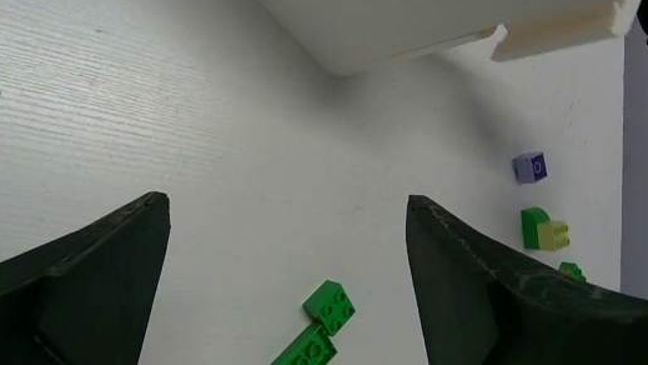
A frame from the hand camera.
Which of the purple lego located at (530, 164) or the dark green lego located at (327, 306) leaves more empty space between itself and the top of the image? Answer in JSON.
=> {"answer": "the dark green lego"}
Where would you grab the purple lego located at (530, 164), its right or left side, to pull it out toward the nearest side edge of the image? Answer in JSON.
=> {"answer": "right"}
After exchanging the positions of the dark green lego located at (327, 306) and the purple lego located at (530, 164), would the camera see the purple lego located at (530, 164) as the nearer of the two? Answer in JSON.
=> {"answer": "yes"}
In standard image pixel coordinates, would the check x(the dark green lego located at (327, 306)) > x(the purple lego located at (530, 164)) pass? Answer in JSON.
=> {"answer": "no"}
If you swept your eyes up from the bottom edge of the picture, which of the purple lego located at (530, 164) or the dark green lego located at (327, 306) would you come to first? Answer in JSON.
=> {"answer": "the dark green lego"}
